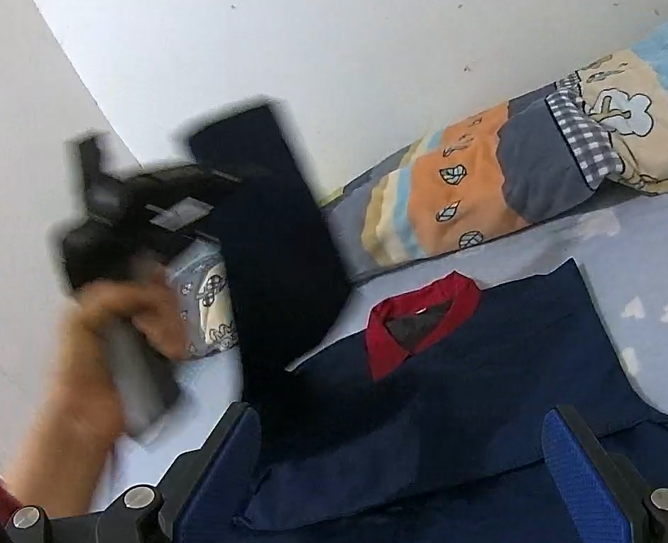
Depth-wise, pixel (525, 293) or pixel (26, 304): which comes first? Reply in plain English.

Out of pixel (525, 293) and pixel (26, 304), closest to the camera is pixel (525, 293).

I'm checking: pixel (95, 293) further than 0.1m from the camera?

yes

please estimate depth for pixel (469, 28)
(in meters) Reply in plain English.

By my estimate, pixel (469, 28) is 0.946m from the camera.

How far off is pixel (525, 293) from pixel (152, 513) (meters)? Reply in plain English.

In the real scene, pixel (152, 513) and pixel (525, 293) are separated by 0.491m, point to point.

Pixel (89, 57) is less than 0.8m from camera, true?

no

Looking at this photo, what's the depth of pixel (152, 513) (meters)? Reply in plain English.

By my estimate, pixel (152, 513) is 0.071m from the camera.

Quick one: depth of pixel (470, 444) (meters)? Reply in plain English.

From the viewpoint of this photo, pixel (470, 444) is 0.354m away.

